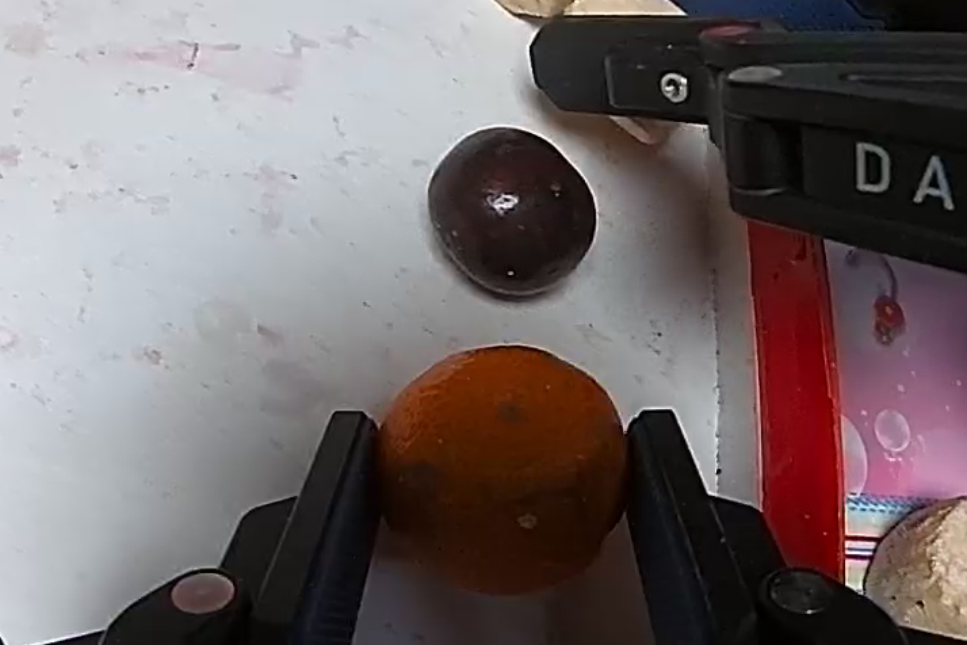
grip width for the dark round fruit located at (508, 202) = 1.1 inches
